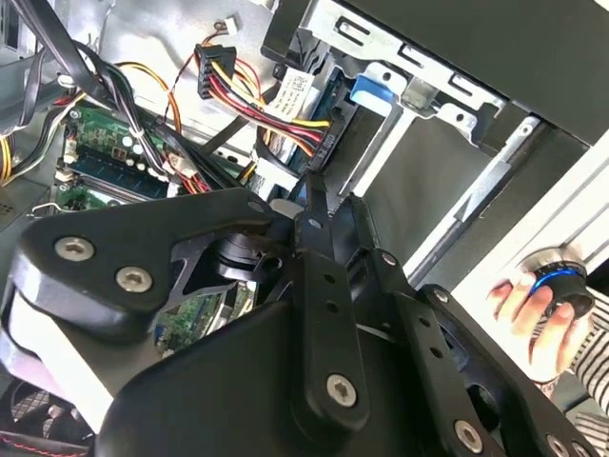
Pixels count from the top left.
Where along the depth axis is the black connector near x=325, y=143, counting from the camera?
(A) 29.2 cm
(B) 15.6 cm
B
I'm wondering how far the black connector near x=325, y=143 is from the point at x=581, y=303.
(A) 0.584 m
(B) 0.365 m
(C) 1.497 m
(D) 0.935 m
B
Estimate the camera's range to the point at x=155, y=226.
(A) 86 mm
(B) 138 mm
A
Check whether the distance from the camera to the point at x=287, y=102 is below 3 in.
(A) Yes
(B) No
B
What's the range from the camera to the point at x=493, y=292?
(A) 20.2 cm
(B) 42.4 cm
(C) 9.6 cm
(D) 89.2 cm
B
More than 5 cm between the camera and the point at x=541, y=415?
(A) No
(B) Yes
B
